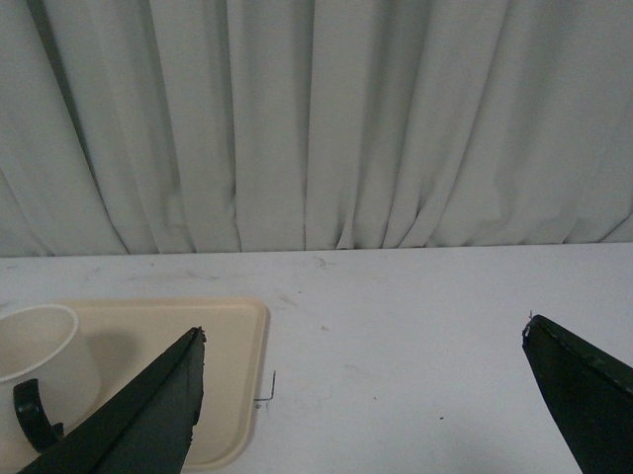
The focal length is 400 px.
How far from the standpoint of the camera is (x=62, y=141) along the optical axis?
1.607 feet

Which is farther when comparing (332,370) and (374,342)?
(374,342)

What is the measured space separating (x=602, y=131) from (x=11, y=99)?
72.6 cm

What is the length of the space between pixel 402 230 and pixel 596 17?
0.336 meters

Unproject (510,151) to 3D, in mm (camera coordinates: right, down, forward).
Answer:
(260, -121, 525)

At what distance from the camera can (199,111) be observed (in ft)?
1.549

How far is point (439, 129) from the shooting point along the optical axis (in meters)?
0.490

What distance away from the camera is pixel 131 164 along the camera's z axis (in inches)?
20.44

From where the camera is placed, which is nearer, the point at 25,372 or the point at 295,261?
the point at 25,372

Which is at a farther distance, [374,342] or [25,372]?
[374,342]

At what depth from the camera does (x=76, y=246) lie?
603mm

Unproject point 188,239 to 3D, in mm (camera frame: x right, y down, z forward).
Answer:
(-197, -4, 602)

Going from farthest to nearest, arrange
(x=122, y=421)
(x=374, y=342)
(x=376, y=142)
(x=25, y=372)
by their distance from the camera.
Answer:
(x=376, y=142)
(x=374, y=342)
(x=25, y=372)
(x=122, y=421)

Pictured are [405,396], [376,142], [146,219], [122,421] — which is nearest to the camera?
[122,421]

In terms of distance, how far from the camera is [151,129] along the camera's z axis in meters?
0.486

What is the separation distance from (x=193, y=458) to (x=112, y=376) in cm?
13.9

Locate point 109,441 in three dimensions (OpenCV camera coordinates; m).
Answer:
(-0.034, 0.032, 0.063)

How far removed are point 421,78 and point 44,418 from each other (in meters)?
0.489

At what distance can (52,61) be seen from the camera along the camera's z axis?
0.455 meters

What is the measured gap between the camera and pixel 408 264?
1.940ft

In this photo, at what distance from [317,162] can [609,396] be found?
1.524 ft

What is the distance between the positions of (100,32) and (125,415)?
469 mm

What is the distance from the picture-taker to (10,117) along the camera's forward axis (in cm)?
46.6
